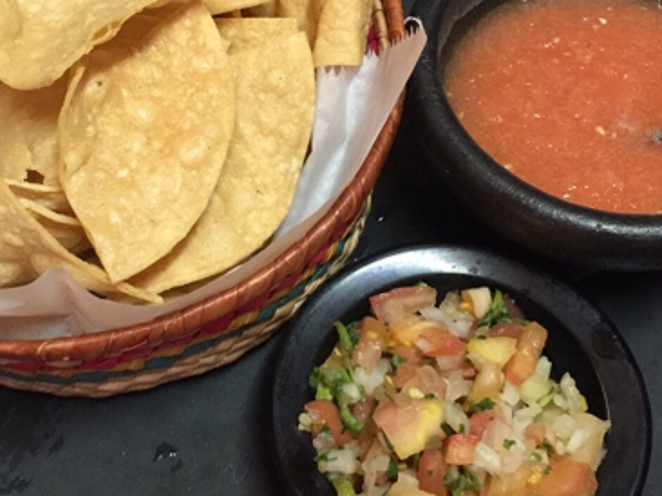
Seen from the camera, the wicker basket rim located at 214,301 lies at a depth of 365 mm.
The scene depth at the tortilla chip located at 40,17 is 399 mm.
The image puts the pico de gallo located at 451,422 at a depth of 375 mm.
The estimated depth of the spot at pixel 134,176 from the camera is 388 mm.
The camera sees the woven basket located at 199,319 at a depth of 365 mm.
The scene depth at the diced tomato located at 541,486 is 368 mm.
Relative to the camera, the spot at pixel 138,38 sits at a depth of 407 mm.
